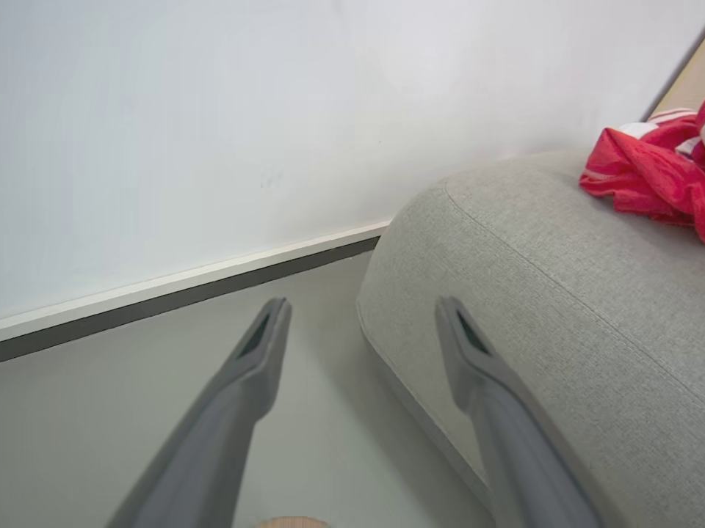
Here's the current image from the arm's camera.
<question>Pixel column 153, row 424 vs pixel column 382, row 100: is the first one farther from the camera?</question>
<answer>No.</answer>
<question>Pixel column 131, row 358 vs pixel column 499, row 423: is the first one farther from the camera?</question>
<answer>Yes.</answer>
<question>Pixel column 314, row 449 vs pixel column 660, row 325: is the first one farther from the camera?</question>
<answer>Yes.</answer>
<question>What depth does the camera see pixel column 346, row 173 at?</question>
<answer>The z-distance from the camera to pixel column 346, row 173 is 24.6 inches.</answer>
